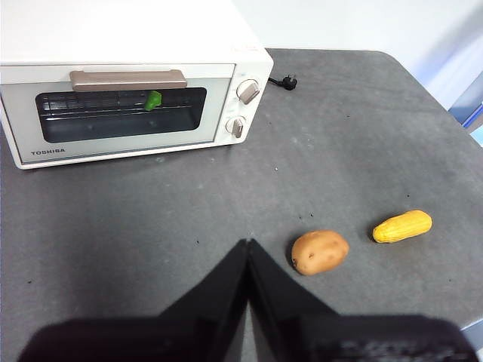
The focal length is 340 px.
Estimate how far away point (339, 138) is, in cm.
77.6
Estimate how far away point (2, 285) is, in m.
0.41
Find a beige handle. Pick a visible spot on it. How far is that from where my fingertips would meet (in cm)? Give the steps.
Where the fingertips would meet: at (247, 250), depth ≈ 13.3 cm
Beige handle: at (103, 81), depth ≈ 39.6 cm
Forward = object depth − fingertip depth = 39.6 − 13.3 = 26.3 cm
Right of the fingertips ≈ -16.6 cm
Down from the fingertips ≈ -14.3 cm
Straight-line distance = √(forward² + right² + down²) = √(26.3² + (-16.6)² + (-14.3)²) = 34.2 cm
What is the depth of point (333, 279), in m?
0.54
